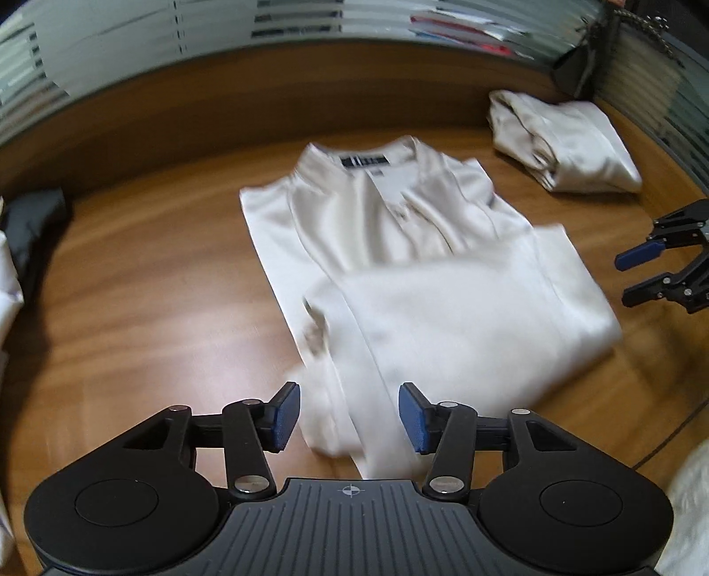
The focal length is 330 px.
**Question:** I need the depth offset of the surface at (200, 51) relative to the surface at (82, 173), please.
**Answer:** -1.5 inches

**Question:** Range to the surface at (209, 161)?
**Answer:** 12.8 inches

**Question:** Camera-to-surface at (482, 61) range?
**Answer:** 13.1 inches

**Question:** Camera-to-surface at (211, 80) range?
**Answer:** 10.6 inches

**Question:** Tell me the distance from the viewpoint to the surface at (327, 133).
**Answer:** 14.6 inches

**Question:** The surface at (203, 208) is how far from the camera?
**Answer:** 11.1 inches

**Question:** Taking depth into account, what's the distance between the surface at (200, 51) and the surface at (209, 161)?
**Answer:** 5.2 inches

